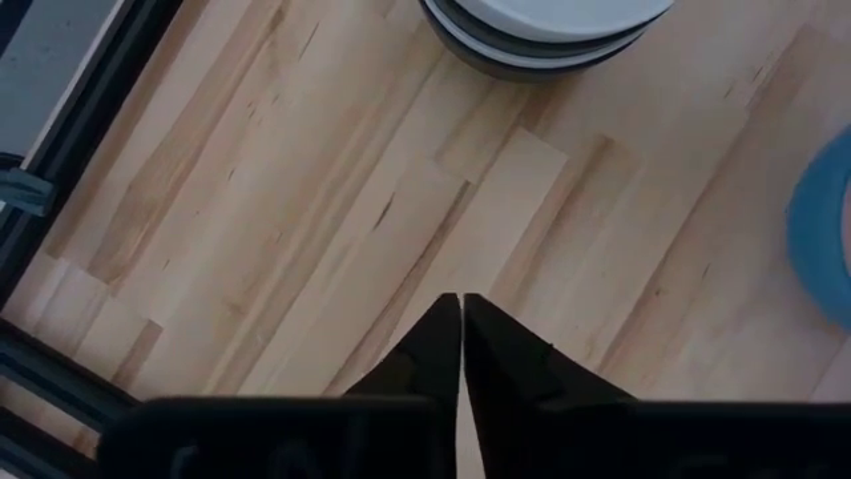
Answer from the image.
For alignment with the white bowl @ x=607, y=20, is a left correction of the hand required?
no

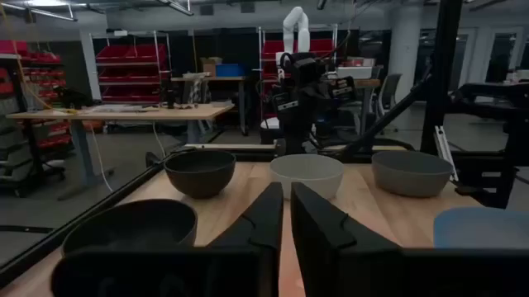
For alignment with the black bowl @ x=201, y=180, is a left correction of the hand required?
yes

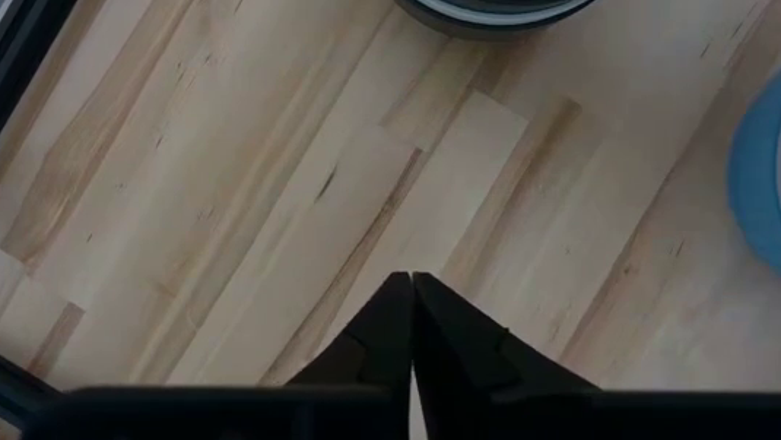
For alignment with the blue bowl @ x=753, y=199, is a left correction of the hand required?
no

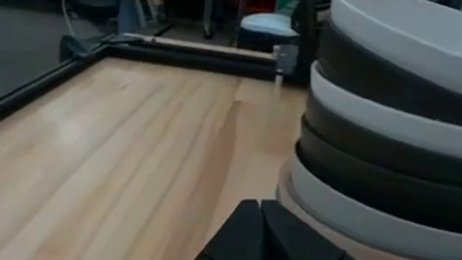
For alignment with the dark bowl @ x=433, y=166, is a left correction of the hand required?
no

